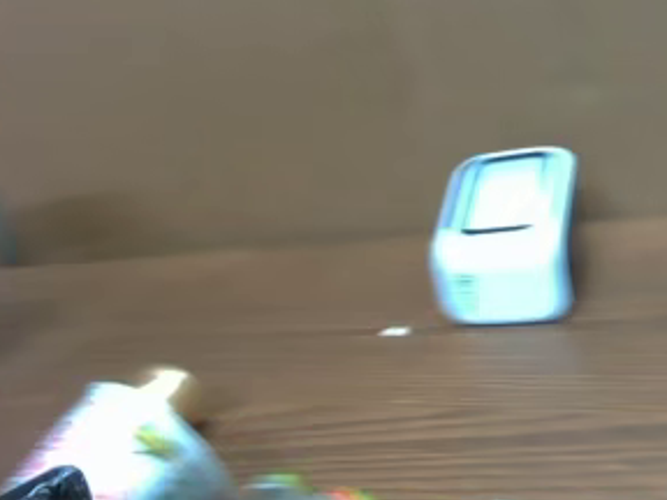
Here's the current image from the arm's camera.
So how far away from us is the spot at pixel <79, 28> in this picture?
831 mm
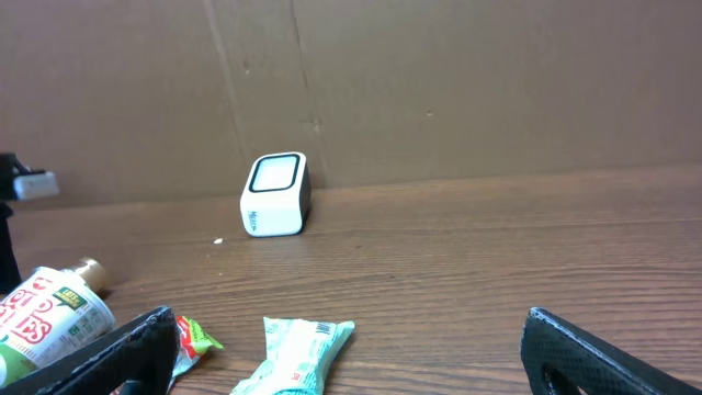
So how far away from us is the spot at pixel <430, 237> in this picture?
467 mm
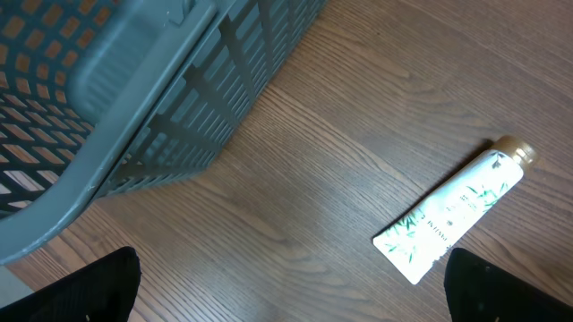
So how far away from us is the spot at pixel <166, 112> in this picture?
175 mm
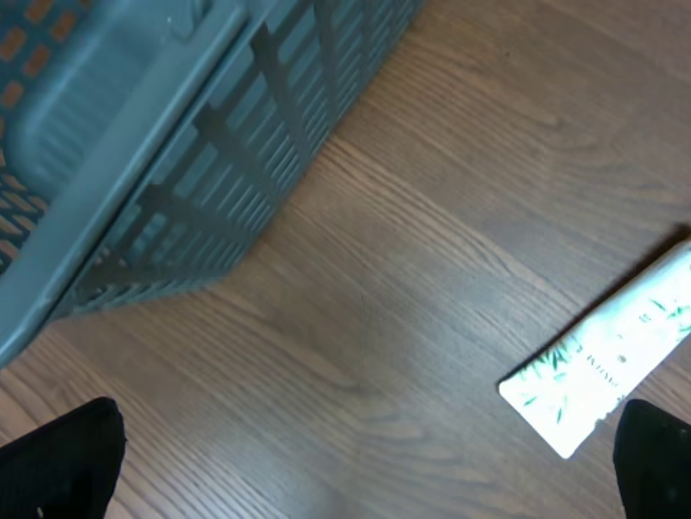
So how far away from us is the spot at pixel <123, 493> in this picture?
400 mm
